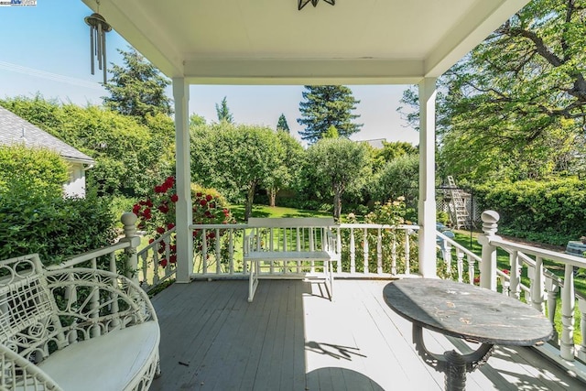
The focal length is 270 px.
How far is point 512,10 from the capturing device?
6.44 ft

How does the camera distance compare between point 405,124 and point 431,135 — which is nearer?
point 431,135

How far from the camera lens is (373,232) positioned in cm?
389

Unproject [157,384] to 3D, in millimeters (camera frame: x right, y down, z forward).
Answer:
(-795, 1103, 1572)

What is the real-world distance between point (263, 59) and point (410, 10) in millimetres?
1596

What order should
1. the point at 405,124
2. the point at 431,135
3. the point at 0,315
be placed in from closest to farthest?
the point at 0,315 < the point at 431,135 < the point at 405,124

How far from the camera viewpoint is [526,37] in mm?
5062

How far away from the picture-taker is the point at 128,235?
6.54 feet

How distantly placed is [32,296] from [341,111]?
1746 cm

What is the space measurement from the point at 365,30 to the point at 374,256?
275 cm

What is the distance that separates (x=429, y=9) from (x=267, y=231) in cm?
301

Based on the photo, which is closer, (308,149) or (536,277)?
(536,277)

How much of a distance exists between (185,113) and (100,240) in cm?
189

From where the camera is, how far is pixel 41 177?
327 centimetres

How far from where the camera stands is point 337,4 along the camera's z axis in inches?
85.4

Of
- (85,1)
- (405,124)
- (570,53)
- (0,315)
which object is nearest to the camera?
(0,315)

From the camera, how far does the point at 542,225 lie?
22.2ft

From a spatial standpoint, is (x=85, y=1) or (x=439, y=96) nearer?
(x=85, y=1)

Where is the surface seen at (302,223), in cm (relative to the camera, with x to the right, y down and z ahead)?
(12, 34, 325)

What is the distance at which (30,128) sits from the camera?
7.54m

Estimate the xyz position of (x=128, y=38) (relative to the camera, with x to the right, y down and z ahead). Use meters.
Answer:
(-1.45, -1.38, 2.37)

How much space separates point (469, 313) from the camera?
3.92 ft

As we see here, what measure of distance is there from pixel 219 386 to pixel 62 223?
1.27 meters
